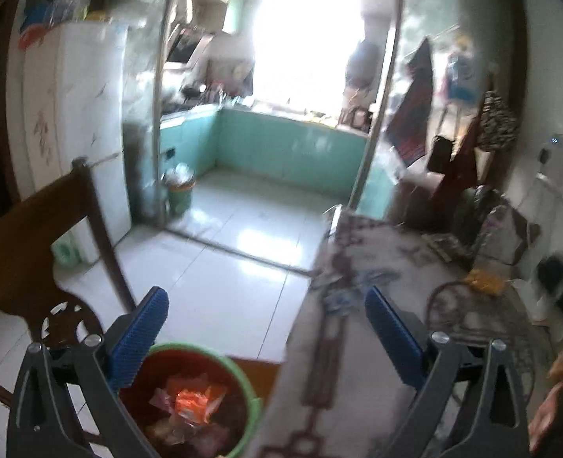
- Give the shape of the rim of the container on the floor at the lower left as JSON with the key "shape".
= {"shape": "round"}
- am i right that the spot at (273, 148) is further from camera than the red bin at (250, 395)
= yep
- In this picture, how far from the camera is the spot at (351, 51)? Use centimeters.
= 218
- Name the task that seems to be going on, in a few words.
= Possibly putting trash in a bin
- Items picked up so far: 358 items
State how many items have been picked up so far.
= 358 items have been picked up so far.
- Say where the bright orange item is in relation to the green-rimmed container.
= Inside the container
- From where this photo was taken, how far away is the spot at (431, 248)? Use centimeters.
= 66
